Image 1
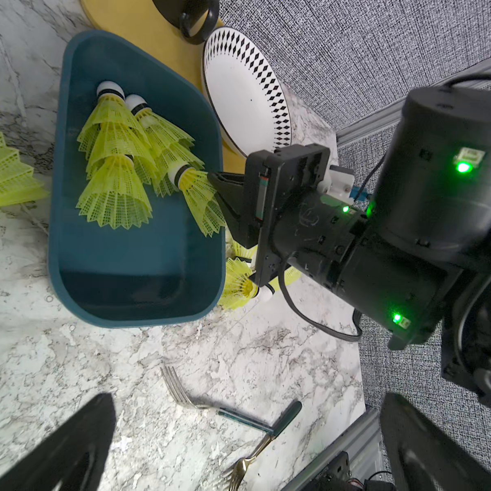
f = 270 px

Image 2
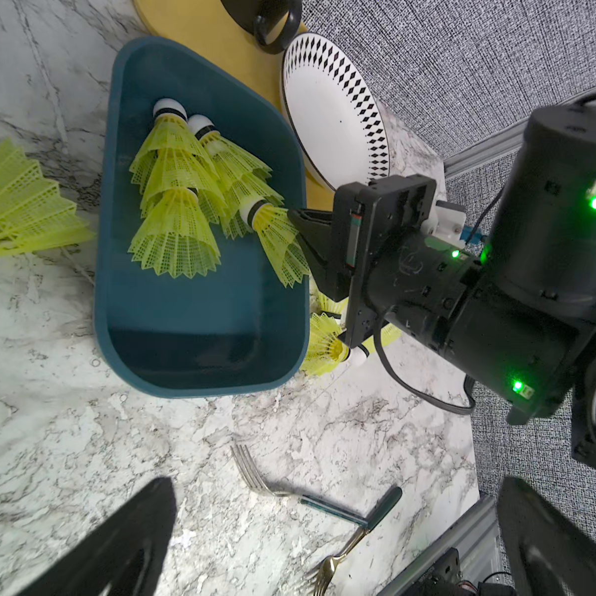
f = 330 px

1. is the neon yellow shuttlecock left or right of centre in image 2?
left
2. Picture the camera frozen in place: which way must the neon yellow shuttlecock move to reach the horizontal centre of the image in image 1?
right
